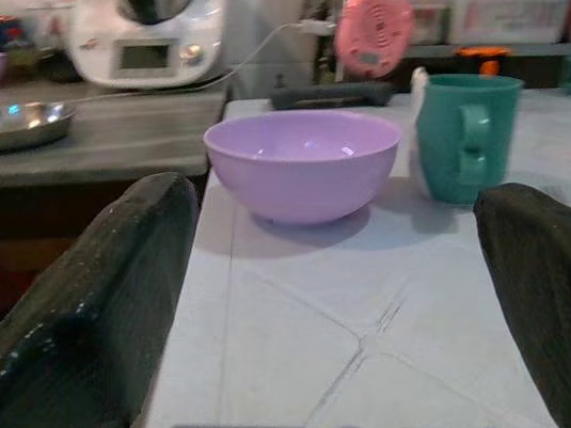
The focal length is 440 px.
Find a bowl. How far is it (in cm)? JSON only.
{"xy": [302, 164], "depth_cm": 26.8}
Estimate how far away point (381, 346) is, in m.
0.21
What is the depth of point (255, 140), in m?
0.38
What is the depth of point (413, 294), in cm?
25.0
